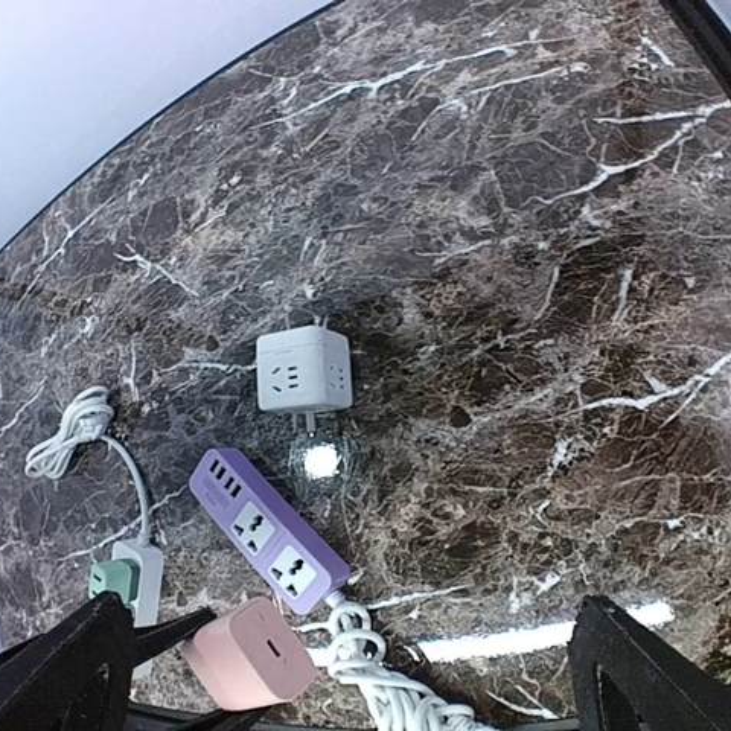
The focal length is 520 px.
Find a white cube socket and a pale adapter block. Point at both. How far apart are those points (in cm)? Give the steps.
White cube socket: at (300, 361), depth ≈ 37.1 cm
Pale adapter block: at (247, 655), depth ≈ 17.6 cm
Offset across the image ≈ 11.4 cm
Depth offset = 37.1 − 17.6 = 19.5 cm
Straight-line distance = √(offset across the image² + depth offset²) = √(11.4² + 19.5²) = 22.6 cm
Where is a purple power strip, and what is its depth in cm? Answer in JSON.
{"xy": [287, 552], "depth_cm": 38.7}
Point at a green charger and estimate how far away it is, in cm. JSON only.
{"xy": [118, 574], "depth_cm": 43.3}
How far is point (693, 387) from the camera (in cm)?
29.9
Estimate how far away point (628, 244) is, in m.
0.330
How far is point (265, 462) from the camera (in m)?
0.443
